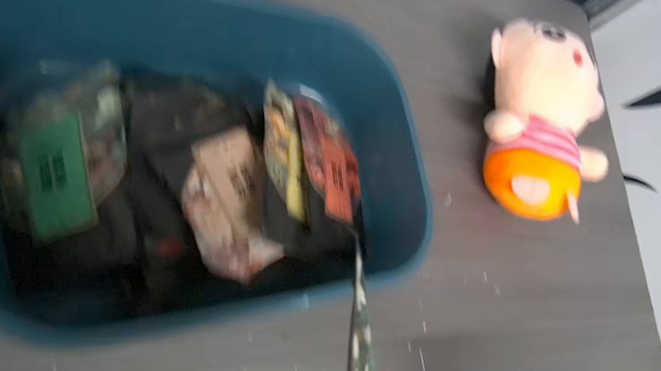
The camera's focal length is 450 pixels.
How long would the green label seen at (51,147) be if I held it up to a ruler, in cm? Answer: 5.1
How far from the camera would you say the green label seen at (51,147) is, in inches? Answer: 8.1
